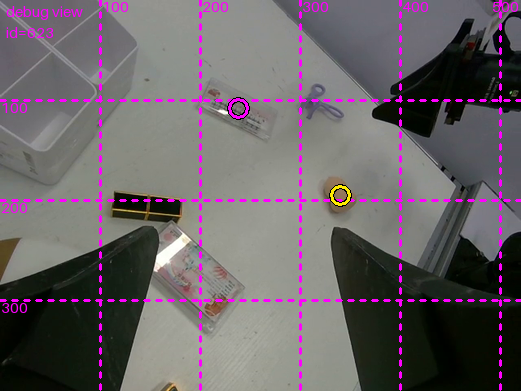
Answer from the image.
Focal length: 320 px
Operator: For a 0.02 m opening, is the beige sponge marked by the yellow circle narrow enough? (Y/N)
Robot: N.
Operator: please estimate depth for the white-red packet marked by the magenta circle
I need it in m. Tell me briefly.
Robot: Maybe 0.501 m.
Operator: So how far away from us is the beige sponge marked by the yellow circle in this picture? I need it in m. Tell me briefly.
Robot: About 0.467 m from the camera.
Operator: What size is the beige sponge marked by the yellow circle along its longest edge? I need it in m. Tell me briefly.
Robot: I make the beige sponge marked by the yellow circle about 0.054 m.
